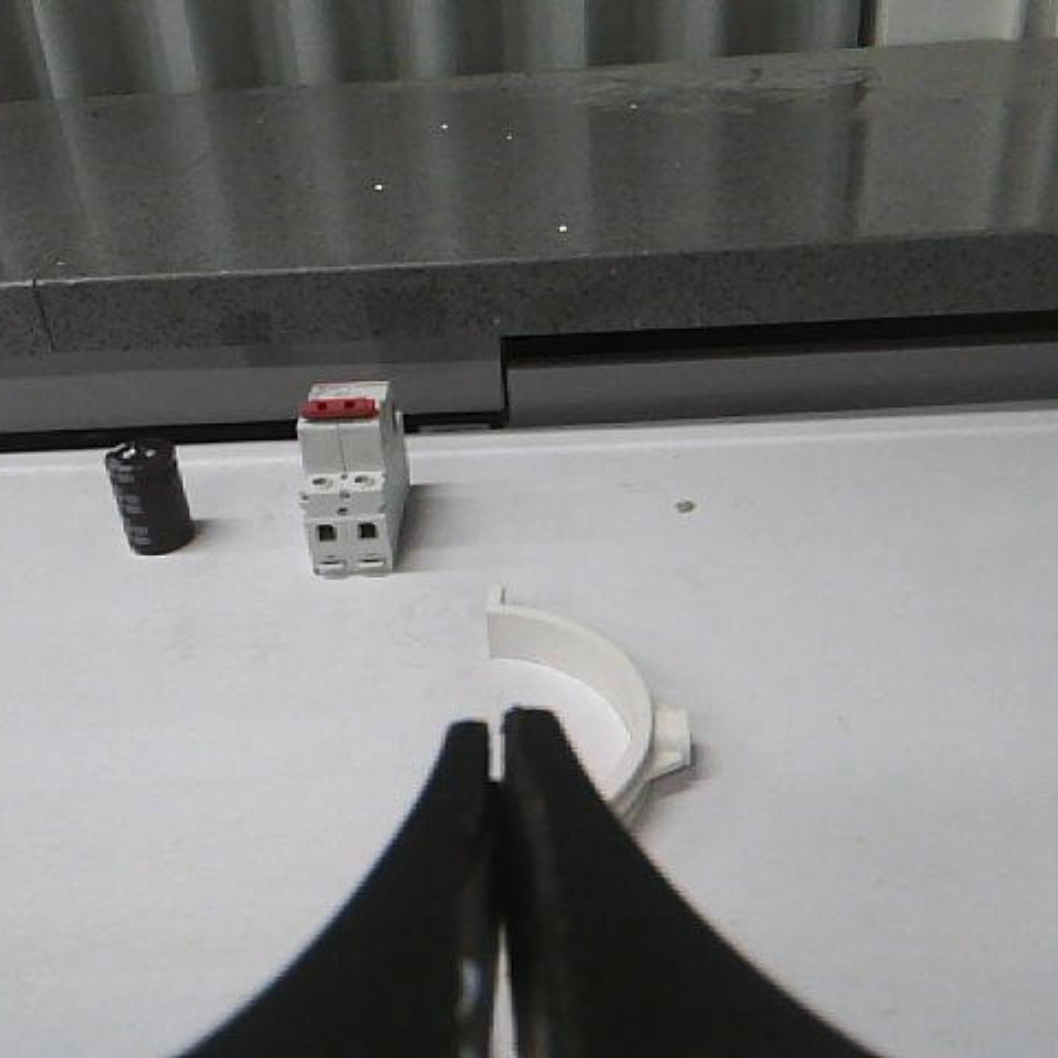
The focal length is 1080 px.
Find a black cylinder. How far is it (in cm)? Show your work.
Location: (144, 474)
Endpoints: (135, 439), (164, 552)
Size in the image = √((164 − 135)² + (552 − 439)²) = 117 px
Actual size ≈ 5.3 cm
Distance from the camera = focal length × actual size / size in the image = 1080 × 5.3 / 117 = 48.9 cm
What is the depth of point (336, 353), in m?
0.561
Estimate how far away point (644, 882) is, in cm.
8.0
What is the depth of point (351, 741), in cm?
37.8
